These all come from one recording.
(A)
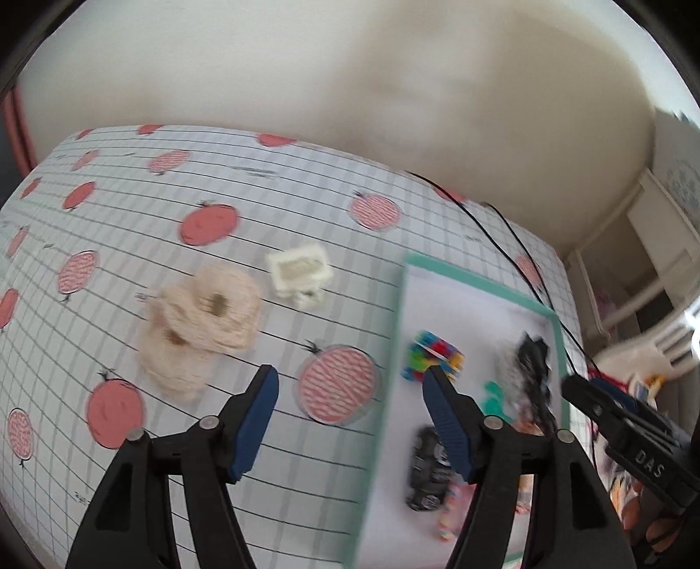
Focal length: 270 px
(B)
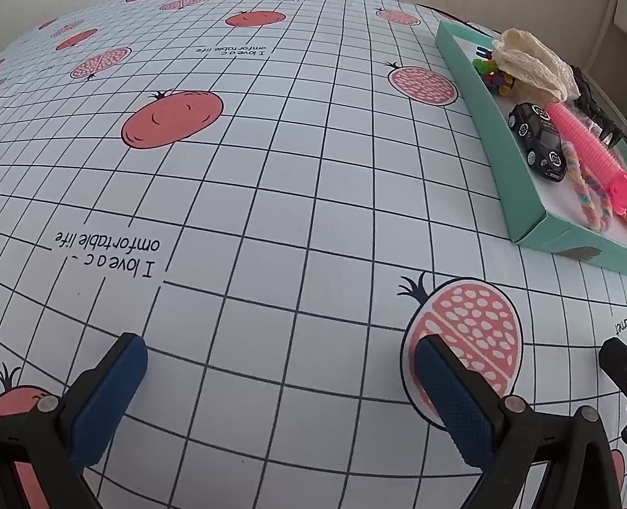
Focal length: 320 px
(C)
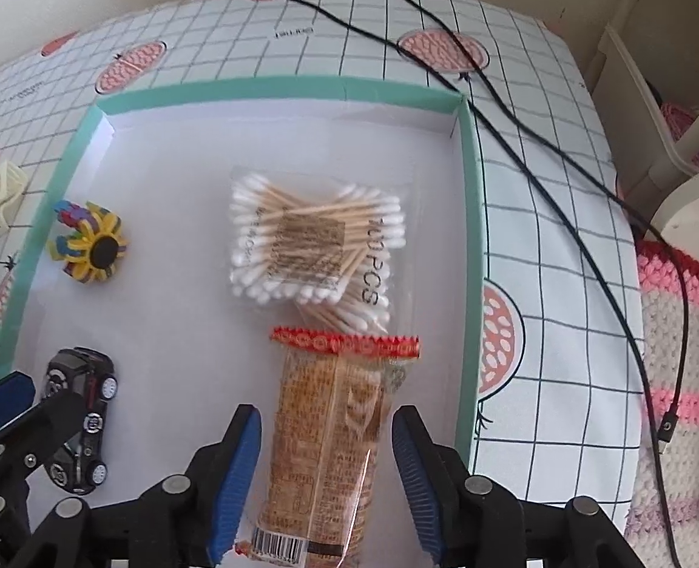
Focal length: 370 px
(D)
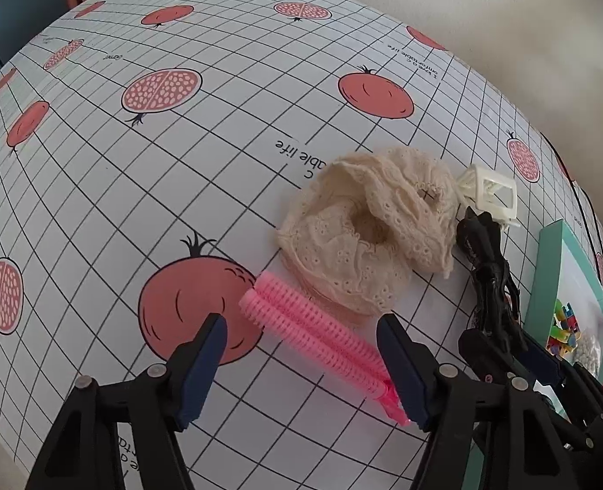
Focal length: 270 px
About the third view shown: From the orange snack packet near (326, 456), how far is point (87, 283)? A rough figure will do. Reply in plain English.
~165 mm
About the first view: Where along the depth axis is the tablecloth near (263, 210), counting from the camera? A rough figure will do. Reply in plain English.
280 mm or so.
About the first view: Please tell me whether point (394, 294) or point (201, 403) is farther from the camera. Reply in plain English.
Point (394, 294) is deeper.
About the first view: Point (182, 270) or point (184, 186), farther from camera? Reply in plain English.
Point (184, 186) sits farther back.
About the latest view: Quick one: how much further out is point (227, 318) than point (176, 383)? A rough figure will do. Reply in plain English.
59 mm.
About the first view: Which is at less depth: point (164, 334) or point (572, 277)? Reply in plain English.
I'd say point (164, 334).
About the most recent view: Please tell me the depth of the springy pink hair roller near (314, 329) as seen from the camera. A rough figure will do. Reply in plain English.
That's 117 mm.
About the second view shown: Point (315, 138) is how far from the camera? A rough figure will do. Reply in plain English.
Depth: 173 mm.
